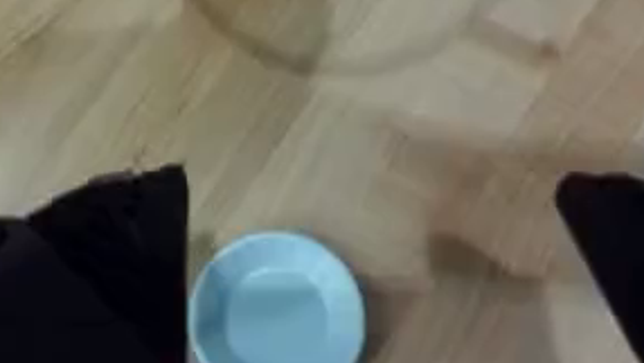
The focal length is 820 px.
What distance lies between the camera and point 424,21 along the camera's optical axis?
42.3 centimetres

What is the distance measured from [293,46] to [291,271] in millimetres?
115

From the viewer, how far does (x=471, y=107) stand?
1.358 feet

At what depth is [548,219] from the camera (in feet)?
1.32

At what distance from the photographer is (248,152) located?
404 mm

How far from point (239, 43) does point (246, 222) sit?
0.09 metres

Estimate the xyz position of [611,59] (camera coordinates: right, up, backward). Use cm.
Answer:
(13.8, 6.0, -42.2)

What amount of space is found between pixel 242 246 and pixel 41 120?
124mm

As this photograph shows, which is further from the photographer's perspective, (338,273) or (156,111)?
(156,111)

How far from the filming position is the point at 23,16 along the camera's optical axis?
1.365 feet

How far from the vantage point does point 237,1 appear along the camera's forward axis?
423 mm

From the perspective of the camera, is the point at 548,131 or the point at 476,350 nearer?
the point at 476,350

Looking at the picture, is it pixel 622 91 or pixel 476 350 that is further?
pixel 622 91

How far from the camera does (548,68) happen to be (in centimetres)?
42.0

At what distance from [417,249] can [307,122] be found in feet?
0.26

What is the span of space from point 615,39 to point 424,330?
0.17m

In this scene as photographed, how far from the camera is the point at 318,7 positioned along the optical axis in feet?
1.39

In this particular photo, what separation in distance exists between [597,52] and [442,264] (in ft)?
0.43

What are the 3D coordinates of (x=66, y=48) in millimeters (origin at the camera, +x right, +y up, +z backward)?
(-133, 70, -413)

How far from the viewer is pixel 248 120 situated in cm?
40.8

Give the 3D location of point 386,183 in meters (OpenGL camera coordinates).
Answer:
(0.030, -0.001, -0.403)
